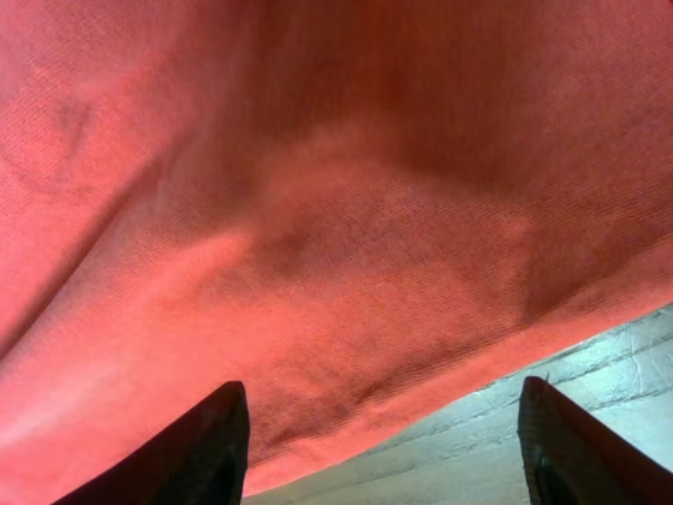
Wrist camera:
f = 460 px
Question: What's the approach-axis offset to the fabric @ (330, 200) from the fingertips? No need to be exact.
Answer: About 4 cm.

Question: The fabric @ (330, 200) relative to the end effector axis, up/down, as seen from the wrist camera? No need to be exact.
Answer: Up by 3 cm.

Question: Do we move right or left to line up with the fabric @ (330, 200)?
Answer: Left.

